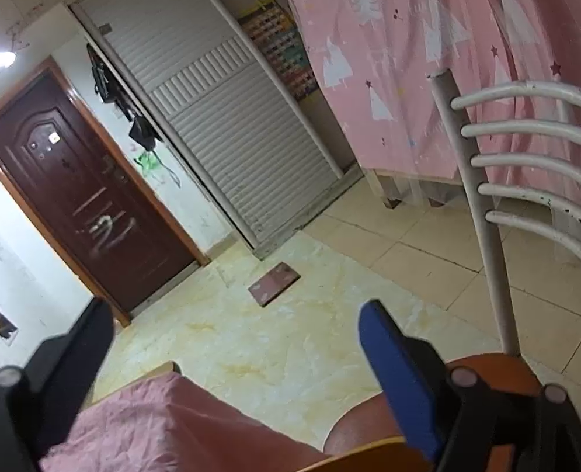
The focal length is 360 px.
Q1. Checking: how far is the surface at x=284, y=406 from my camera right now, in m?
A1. roughly 1.21 meters

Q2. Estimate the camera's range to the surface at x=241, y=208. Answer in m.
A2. roughly 2.18 meters

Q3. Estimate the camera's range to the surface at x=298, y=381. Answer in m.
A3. roughly 1.28 meters

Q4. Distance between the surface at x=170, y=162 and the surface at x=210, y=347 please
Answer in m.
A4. roughly 1.43 meters

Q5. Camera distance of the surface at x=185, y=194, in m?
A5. roughly 2.63 meters

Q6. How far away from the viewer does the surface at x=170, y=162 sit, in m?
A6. roughly 2.53 meters

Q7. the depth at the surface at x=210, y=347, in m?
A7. roughly 1.80 meters

